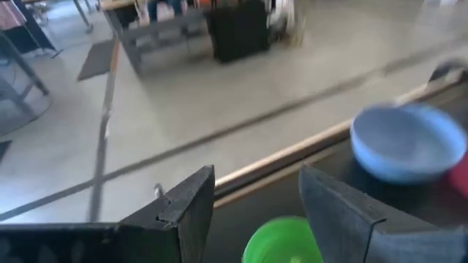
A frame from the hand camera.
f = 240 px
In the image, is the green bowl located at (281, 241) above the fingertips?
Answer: No
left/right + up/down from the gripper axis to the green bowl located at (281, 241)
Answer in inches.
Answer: Right by 2.1 in, down by 7.8 in
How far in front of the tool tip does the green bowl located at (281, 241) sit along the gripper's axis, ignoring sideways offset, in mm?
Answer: Roughly 160 mm
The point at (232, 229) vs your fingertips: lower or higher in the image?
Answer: Lower
